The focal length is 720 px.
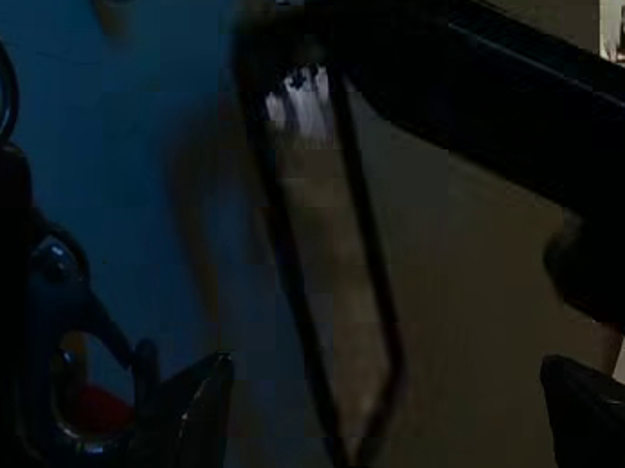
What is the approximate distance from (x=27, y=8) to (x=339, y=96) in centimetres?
9.2

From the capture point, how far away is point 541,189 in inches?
5.43

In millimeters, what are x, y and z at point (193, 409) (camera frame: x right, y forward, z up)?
(-15, 88, -22)

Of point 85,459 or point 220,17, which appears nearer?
point 85,459

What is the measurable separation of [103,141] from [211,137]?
0.03 m

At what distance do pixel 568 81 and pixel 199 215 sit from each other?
0.08 meters

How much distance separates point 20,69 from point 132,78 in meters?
0.03

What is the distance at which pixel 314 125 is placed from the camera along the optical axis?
18.7cm

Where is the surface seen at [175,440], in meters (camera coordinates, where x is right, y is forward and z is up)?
(-0.016, 0.082, -0.024)

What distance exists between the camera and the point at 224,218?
0.543ft

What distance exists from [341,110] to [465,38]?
0.220ft

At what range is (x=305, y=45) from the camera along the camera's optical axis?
0.15 meters

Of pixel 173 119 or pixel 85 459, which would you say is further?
pixel 173 119

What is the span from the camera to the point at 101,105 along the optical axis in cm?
13.4

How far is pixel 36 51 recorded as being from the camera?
12.0cm

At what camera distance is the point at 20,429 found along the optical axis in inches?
4.11

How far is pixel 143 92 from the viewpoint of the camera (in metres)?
0.14

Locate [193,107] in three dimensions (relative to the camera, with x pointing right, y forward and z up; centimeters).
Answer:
(-2.5, 15.5, 2.6)

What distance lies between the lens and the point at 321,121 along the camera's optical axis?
7.44 inches
